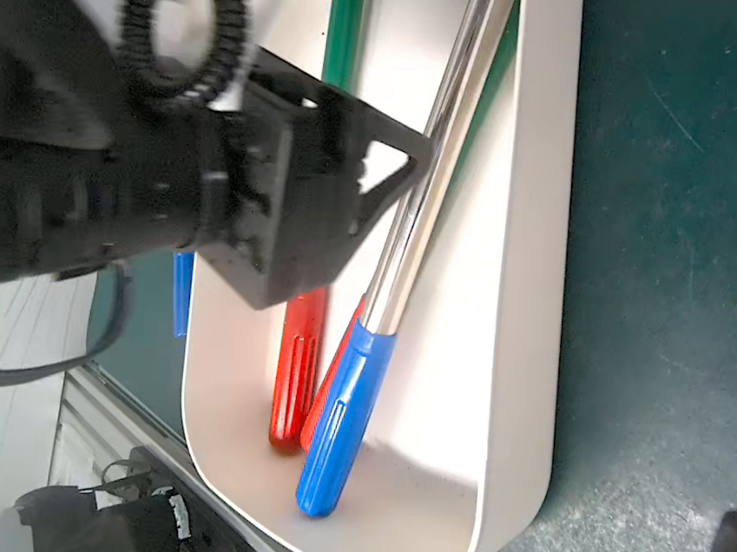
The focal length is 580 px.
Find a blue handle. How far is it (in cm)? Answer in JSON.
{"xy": [362, 370], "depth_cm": 33.0}
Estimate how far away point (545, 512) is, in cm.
30.2
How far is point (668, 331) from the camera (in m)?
0.272
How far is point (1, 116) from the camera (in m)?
0.138
